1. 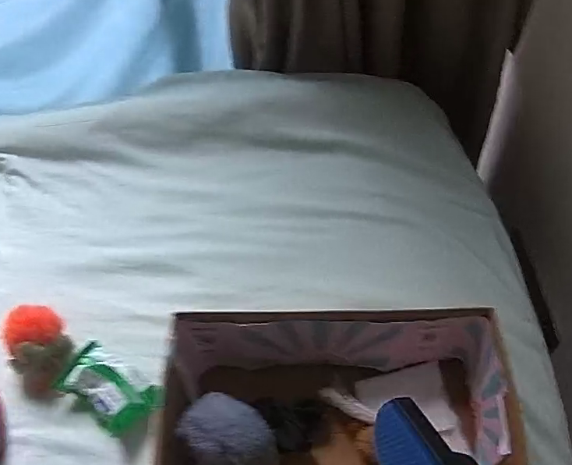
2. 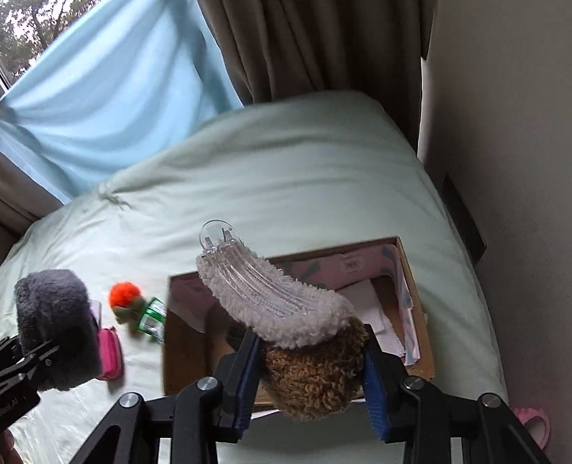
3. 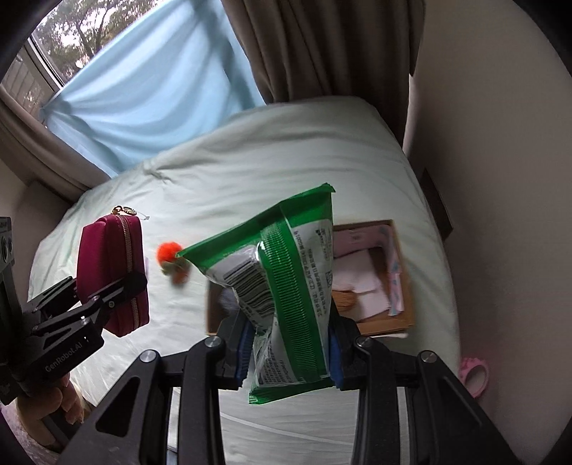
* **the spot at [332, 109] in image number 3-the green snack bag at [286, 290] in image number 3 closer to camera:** The green snack bag at [286, 290] in image number 3
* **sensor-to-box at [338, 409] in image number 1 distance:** 45 cm
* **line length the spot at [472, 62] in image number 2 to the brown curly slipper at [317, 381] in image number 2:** 61 cm
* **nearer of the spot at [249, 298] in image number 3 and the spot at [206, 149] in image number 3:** The spot at [249, 298] in image number 3
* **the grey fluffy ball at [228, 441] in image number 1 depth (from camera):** 37 cm
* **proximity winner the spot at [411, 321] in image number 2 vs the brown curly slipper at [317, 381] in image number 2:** The brown curly slipper at [317, 381] in image number 2
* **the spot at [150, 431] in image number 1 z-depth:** 45 cm
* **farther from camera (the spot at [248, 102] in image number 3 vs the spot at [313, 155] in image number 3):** The spot at [248, 102] in image number 3
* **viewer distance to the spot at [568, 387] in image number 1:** 65 cm
